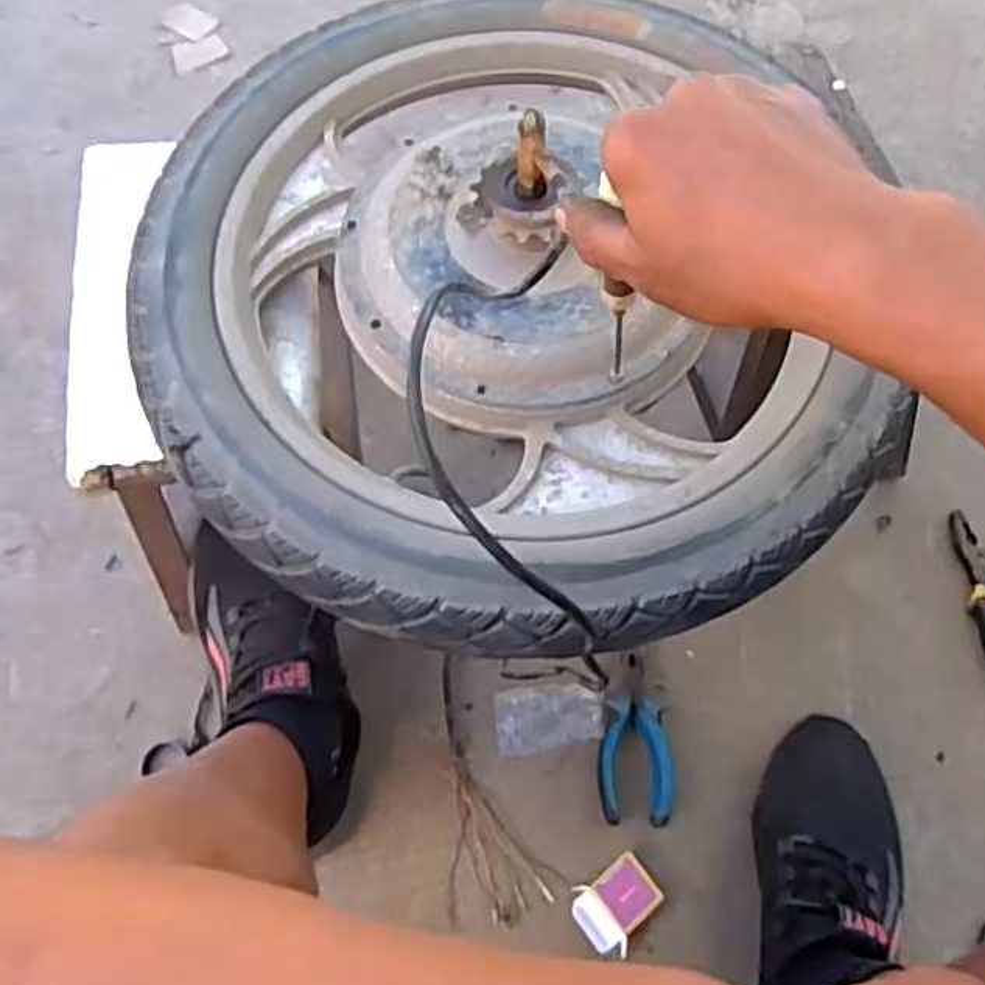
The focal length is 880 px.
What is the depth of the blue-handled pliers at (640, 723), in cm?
68.5
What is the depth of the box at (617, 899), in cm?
63.5
